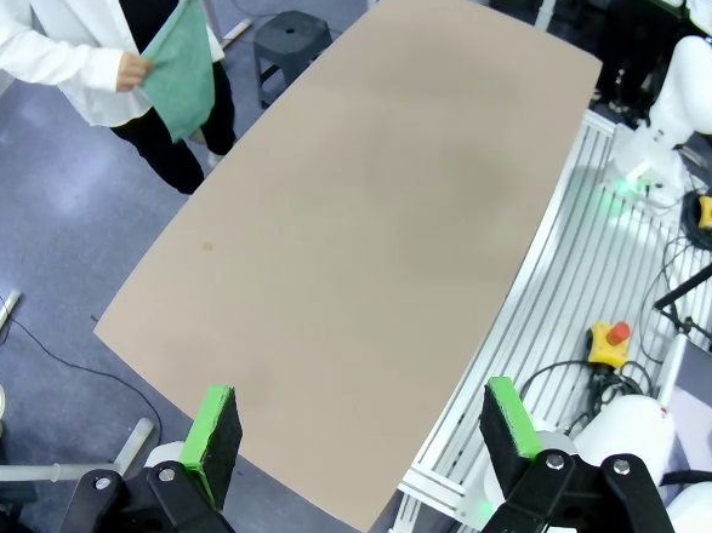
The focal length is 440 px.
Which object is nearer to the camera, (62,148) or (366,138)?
(366,138)

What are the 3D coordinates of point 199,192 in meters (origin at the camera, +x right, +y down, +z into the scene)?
(-0.306, -0.146, 0.818)

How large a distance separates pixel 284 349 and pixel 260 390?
0.257 feet

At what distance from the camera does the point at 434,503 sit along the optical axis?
0.722m

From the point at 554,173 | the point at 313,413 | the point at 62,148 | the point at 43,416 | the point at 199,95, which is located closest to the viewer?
the point at 313,413

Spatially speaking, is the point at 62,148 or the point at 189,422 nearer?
the point at 189,422

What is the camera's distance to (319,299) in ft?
2.395

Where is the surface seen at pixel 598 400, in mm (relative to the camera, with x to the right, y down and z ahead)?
(475, 262, 746)

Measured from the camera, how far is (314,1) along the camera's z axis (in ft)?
7.797

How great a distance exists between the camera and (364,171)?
0.822 m

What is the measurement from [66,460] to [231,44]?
7.540ft

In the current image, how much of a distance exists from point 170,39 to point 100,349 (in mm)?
1318

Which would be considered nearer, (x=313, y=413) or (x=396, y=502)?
(x=313, y=413)

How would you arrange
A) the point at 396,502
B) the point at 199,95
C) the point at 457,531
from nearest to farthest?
1. the point at 199,95
2. the point at 457,531
3. the point at 396,502

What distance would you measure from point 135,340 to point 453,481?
0.632m

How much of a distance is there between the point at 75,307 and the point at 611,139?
2.119 metres

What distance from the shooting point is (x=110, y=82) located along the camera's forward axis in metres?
0.776

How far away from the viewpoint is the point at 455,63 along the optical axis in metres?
0.932

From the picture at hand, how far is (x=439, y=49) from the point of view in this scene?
954 millimetres

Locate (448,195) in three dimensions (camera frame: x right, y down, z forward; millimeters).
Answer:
(170, -132, 797)

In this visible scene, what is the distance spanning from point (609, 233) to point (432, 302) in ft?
1.711

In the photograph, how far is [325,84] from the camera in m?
0.917

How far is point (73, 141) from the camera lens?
2056 mm
